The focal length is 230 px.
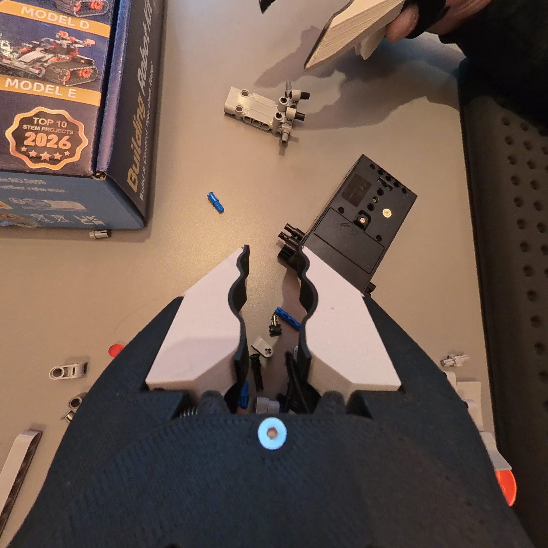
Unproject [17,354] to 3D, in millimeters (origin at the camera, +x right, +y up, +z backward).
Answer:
(-154, -48, -138)

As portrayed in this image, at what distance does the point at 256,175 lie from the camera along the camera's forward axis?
189 mm

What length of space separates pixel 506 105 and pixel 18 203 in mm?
408

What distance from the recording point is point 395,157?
21.9 centimetres

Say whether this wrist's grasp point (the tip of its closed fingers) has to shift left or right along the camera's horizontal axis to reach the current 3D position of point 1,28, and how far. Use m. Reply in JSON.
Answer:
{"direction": "left", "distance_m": 0.130}

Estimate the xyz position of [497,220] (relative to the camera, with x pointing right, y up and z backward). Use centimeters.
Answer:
(20.2, 4.9, -20.8)

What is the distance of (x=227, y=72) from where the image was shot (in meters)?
0.20

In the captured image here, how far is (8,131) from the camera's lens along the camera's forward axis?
0.10 m

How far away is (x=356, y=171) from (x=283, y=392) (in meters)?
0.17

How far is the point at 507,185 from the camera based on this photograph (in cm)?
21.2

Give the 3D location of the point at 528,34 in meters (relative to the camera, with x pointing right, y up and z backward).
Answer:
(0.212, 0.199, -0.192)

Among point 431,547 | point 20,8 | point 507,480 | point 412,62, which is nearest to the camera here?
point 431,547

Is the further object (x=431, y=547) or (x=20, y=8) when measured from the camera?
(x=20, y=8)

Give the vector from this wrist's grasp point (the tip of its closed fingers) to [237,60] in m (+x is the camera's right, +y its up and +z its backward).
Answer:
(-0.032, 0.174, -0.052)

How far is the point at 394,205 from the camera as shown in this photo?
0.18 m

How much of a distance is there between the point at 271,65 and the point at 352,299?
9.27 inches

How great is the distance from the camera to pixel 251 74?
20.5cm

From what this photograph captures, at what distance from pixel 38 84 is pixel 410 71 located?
314mm

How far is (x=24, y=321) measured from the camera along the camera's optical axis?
141mm

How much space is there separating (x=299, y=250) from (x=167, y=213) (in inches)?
4.18

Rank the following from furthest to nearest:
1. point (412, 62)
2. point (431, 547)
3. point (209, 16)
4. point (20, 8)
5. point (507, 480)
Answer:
point (412, 62) > point (209, 16) > point (507, 480) > point (20, 8) > point (431, 547)

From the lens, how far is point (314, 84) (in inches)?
8.49

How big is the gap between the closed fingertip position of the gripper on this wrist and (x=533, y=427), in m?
0.24

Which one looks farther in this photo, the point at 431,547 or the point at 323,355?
the point at 323,355

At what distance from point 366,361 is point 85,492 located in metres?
0.07

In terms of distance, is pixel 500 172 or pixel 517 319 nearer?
pixel 517 319

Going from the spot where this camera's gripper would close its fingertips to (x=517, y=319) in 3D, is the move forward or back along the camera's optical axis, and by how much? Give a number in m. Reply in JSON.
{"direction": "forward", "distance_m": 0.039}
